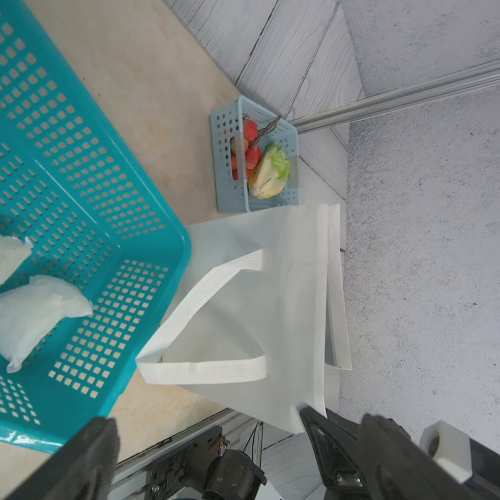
How far is the bag @ (246, 356) from where the fingertips are (cm)? Reply in plain English.
Answer:
It's 22 cm.
